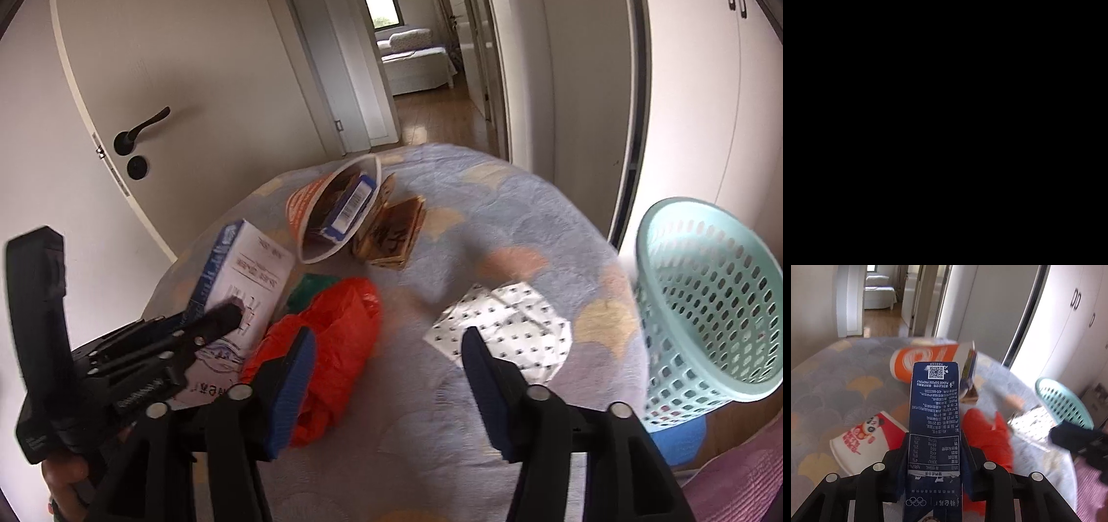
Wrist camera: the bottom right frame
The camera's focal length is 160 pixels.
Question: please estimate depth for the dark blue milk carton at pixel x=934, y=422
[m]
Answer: About 0.112 meters.

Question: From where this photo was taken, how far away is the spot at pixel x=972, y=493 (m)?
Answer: About 0.065 meters.

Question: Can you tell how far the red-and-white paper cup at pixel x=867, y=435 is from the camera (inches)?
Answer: About 5.6 inches.

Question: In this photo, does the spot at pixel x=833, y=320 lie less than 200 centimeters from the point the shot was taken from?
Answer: Yes.

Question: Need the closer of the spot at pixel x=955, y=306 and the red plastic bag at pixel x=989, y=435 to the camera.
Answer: The red plastic bag at pixel x=989, y=435.

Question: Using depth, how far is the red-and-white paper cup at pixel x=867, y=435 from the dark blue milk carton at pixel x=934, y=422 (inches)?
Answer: About 3.2 inches.

